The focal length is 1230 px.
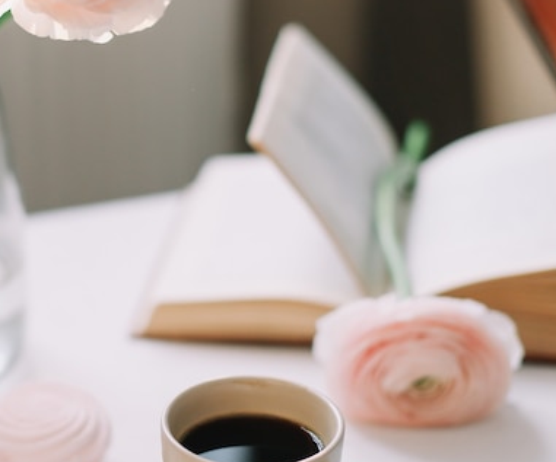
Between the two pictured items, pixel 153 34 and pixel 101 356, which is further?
pixel 153 34

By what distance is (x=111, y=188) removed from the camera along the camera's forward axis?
1.73 metres

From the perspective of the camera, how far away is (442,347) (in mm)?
834

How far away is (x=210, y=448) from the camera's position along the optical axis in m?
0.66

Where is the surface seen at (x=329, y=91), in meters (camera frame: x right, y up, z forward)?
(0.05, 0.12, 1.11)

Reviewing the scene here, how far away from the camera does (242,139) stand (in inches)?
72.9

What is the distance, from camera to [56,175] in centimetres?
167

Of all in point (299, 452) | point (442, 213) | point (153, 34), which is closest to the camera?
point (299, 452)

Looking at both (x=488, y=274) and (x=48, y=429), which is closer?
(x=48, y=429)

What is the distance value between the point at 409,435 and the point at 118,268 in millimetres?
342

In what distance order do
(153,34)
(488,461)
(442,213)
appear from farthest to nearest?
(153,34) > (442,213) > (488,461)

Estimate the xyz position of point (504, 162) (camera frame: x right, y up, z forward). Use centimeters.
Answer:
(19, 6, 107)

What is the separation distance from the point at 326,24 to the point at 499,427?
1.07 meters

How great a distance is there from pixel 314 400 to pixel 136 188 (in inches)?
43.9

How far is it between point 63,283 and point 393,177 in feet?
1.00

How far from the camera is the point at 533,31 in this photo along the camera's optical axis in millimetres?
1318

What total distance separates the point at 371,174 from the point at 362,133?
53 mm

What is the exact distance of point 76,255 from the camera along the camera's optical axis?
3.61ft

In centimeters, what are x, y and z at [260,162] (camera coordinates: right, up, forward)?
(-2, 7, 120)

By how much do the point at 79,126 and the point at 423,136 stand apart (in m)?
0.64

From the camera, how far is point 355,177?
1049 millimetres

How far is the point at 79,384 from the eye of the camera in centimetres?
90

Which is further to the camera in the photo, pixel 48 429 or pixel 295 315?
pixel 295 315
